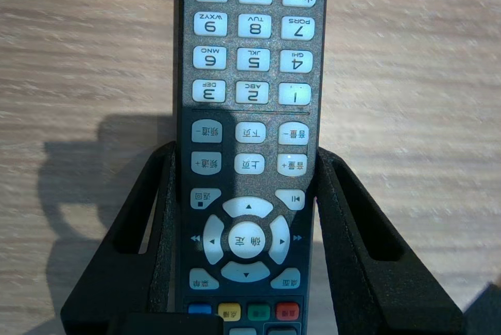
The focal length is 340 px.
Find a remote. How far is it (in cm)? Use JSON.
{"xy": [249, 131], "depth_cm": 12.8}
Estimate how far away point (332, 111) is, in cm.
14.7
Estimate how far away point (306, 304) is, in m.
0.135
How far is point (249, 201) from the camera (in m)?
0.130
